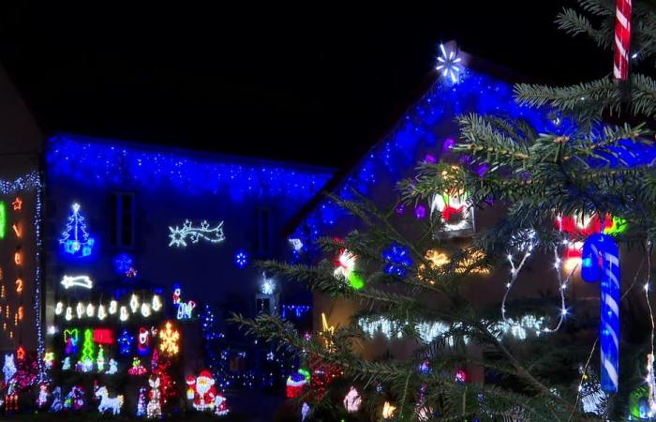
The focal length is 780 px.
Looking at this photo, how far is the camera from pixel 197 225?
78.3 feet

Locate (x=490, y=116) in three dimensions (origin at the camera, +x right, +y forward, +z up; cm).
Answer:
(53, 256, 31)

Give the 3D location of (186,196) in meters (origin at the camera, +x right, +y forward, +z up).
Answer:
(-4.30, 23.83, 0.44)

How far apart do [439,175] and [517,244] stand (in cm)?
80

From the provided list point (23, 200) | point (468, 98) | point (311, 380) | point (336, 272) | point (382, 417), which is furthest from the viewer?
point (23, 200)

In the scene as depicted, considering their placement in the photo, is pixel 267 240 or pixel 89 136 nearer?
pixel 89 136

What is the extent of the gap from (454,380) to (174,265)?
21167mm

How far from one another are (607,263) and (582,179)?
0.52 m

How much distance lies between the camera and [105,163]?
72.6 ft

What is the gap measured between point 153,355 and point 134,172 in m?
6.38

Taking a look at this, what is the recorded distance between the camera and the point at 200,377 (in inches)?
734

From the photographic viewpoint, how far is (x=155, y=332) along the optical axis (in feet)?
61.4

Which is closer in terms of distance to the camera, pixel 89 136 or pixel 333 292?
pixel 333 292

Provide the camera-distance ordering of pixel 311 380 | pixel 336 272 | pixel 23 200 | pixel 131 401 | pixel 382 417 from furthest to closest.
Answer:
1. pixel 23 200
2. pixel 131 401
3. pixel 311 380
4. pixel 336 272
5. pixel 382 417

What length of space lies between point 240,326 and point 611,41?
5.57ft

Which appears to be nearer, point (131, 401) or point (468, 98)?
point (468, 98)

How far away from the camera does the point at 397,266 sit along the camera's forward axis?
2.94m

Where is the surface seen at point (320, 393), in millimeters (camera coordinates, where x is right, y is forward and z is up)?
(-29, 3188, -744)

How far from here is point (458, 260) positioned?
2.91m

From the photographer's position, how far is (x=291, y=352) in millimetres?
2773

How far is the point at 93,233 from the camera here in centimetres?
2156

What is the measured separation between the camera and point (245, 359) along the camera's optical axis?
77.2ft

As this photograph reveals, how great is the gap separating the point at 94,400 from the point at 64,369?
1279 millimetres
